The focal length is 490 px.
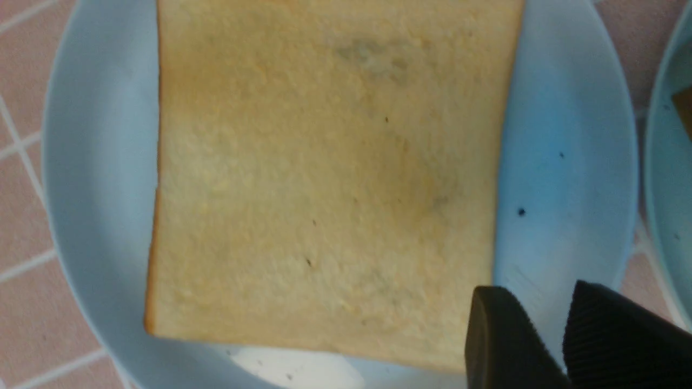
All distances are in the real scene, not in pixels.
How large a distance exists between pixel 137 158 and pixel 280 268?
0.241 ft

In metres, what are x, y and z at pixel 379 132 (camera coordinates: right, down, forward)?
(0.010, -0.023, 0.163)

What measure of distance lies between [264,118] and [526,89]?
0.09 metres

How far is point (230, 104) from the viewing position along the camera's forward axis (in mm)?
165

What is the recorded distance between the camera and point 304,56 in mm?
163

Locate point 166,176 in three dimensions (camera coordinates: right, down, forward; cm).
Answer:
(-6.2, -0.8, 16.6)

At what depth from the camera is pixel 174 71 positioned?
16.5 cm

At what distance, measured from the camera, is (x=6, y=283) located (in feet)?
0.64

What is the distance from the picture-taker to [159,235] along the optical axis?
16.7 cm

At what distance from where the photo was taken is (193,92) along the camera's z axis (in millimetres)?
165

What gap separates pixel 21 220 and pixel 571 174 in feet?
0.69

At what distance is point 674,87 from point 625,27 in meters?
0.03

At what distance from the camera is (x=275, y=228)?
16.5 centimetres

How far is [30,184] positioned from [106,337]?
73mm

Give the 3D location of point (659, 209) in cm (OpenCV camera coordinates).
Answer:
(10.8, 0.3, 17.0)

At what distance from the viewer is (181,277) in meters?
0.17

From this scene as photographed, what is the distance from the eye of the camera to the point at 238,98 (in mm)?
165

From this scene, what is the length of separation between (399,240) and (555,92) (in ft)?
0.25
